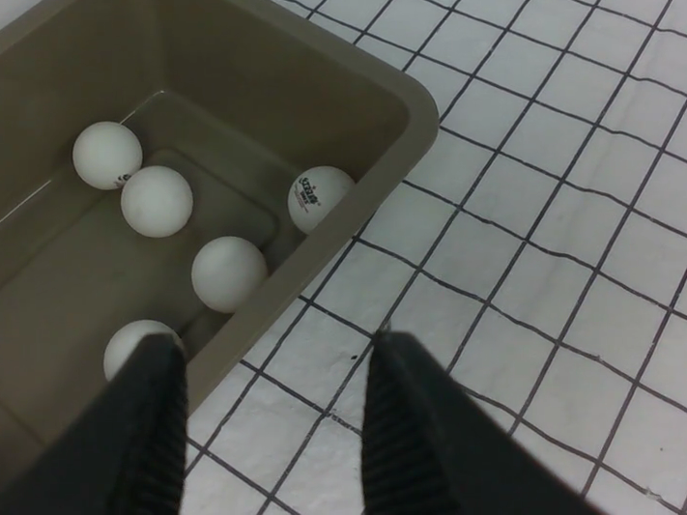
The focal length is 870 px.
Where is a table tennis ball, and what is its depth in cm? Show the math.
Location: (107, 154)
Edges: (81, 179), (130, 130)
Span in pixels = sqrt((130 - 81)^2 + (179 - 130)^2) = 69 px
True span: about 3.9 cm
Distance from the camera = focal length * true span / span in pixels = 870 * 3.9 / 69 = 49.2 cm
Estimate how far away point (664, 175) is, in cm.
50.1
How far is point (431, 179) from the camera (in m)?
0.512
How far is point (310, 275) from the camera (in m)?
0.380
